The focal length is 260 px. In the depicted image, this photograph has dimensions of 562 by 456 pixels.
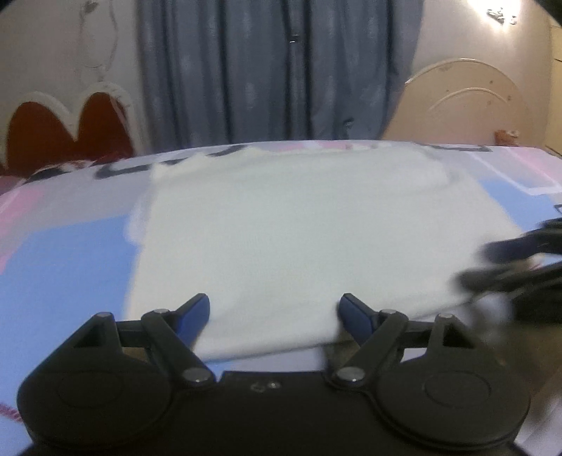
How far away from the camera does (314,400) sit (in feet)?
0.170

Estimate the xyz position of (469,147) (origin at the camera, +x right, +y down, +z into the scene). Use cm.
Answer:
(41.7, -19.4, 42.2)

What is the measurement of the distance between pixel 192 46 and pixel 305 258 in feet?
3.605

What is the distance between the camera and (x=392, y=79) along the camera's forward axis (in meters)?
0.968

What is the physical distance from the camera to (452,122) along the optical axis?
3.907 ft

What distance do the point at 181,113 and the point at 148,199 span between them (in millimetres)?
931

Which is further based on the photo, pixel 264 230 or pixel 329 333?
pixel 264 230

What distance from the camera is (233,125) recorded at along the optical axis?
1.069 metres

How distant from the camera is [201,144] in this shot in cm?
108.3

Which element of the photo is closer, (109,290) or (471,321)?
(471,321)

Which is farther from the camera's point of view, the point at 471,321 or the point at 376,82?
the point at 376,82

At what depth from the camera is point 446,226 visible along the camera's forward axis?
205mm

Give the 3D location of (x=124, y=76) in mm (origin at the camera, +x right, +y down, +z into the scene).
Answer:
(-714, -764, 902)

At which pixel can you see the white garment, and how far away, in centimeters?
[309,239], 19.2 centimeters

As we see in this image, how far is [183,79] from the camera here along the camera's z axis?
896mm

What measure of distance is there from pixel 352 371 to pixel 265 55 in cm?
121.5

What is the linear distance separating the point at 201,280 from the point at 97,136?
1.274m

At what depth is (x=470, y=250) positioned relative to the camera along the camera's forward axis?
0.584ft
